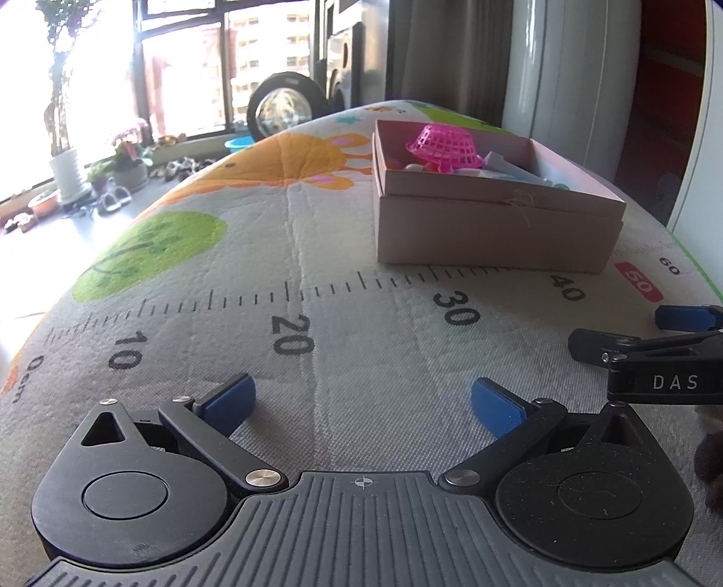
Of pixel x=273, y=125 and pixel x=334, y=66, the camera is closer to pixel x=334, y=66.
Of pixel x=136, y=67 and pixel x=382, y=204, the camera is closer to pixel x=382, y=204.
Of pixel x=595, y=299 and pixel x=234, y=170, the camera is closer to pixel x=595, y=299.
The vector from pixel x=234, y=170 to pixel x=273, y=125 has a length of 151 cm.
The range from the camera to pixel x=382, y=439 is 14 cm.
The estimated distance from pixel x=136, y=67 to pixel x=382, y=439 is 293 cm.
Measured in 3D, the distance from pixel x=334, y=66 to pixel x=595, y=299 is 149 cm.
